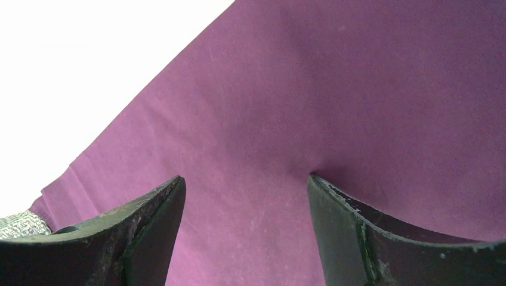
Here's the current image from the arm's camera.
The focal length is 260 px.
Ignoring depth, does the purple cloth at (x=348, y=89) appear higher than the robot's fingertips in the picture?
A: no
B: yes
B: yes
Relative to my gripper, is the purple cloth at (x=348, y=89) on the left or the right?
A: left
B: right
B: right
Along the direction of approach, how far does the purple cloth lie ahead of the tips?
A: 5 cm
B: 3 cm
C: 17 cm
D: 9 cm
B: 3 cm
